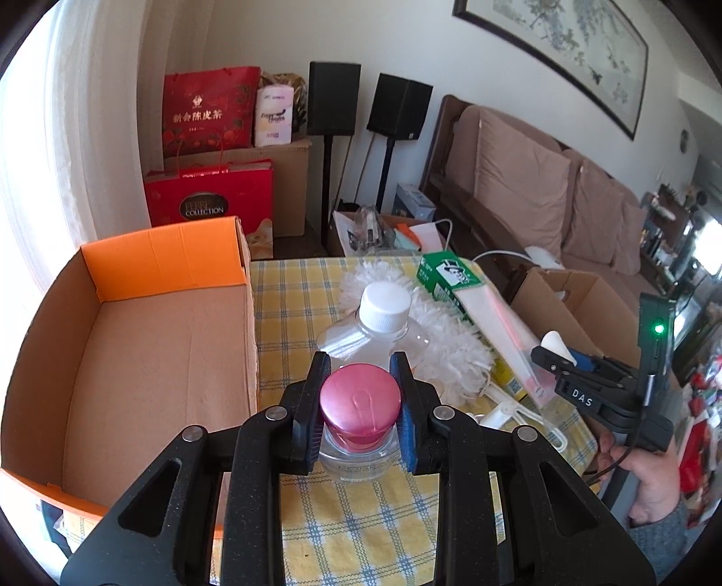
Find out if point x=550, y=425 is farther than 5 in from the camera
yes
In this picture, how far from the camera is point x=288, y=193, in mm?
672
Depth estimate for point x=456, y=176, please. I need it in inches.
37.7
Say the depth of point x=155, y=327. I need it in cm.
25.9
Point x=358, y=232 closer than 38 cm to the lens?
no
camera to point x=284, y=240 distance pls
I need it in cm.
74.8
